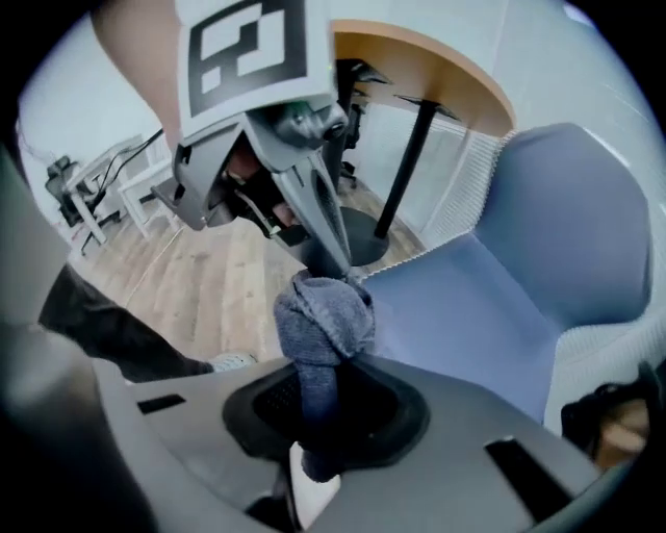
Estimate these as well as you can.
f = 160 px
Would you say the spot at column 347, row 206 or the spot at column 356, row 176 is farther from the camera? The spot at column 356, row 176.
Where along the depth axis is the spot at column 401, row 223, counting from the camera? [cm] Approx. 105.8cm.
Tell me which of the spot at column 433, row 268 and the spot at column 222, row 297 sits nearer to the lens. The spot at column 433, row 268.
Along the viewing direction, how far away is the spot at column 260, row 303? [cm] Approx. 61.2cm.
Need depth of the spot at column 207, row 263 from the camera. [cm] Approx. 69.2cm.
